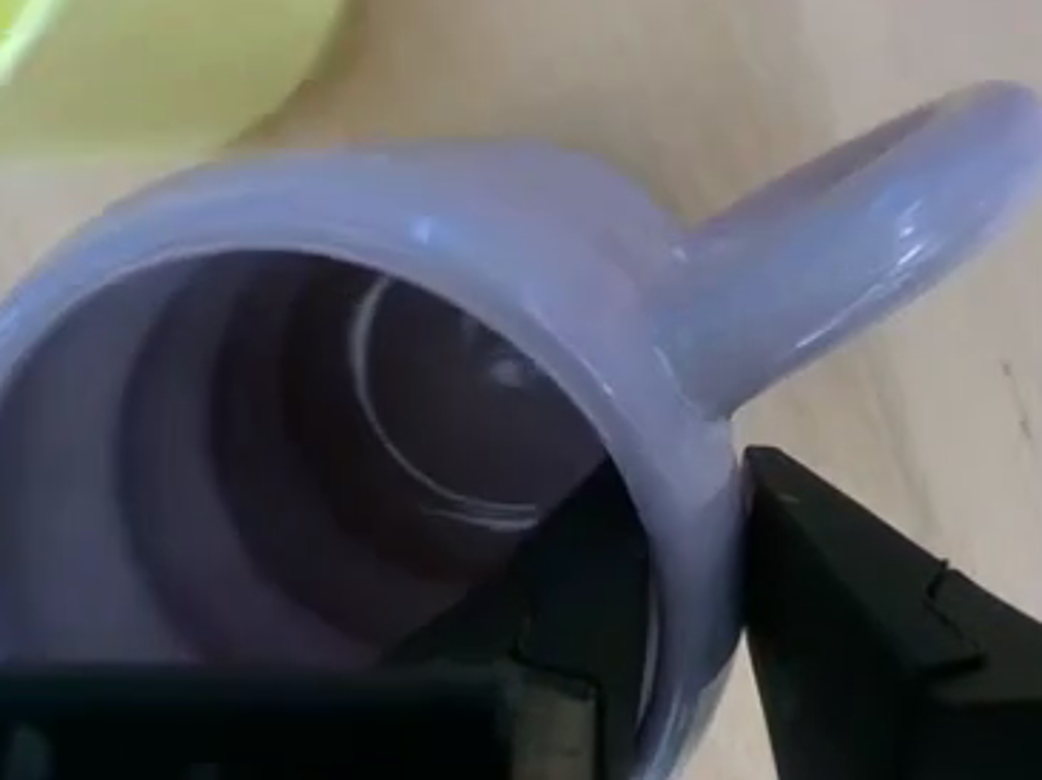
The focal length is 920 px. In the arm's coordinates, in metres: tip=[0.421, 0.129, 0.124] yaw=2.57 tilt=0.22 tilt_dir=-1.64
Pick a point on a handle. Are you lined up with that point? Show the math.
Handle: pixel (827, 249)
Going straight down, the gripper lands at: (697, 489)
Offset right in the image ≈ 0.015 m
Offset up in the image ≈ 0.029 m
Image right, in the arm's axes = (cos(yaw), sin(yaw)) = (cos(2.57), sin(2.57)) = (-0.841, 0.541)
Image up, in the arm's axes = (-sin(yaw), cos(yaw)) = (-0.541, -0.841)
Move = offset right * image right + offset up * image up = 0.015 * (-0.841, 0.541) + 0.029 * (-0.541, -0.841) = (-0.028, -0.016) m
New position = tip + move = (0.421, 0.129) + (-0.028, -0.016) = (0.393, 0.113) m
Length of the move = sqrt((-0.028)^2 + (-0.016)^2) = 0.032 m
Lined up (within 0.02 m)? 0.032 >= 0.02, so no
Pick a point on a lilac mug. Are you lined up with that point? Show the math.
Lilac mug: pixel (422, 323)
Going straight down, the gripper lands at: (697, 489)
Offset right in the image ≈ -0.047 m
Offset up in the image ≈ 0.012 m
Image right, in the arm's axes = (cos(yaw), sin(yaw)) = (cos(2.57), sin(2.57)) = (-0.841, 0.541)
Image up, in the arm's axes = (-sin(yaw), cos(yaw)) = (-0.541, -0.841)
Move = offset right * image right + offset up * image up = -0.047 * (-0.841, 0.541) + 0.012 * (-0.541, -0.841) = (0.033, -0.036) m
New position = tip + move = (0.421, 0.129) + (0.033, -0.036) = (0.454, 0.093) m
Length of the move = sqrt(0.033^2 + (-0.036)^2) = 0.049 m
Lined up (within 0.02 m)? 0.049 >= 0.02, so no
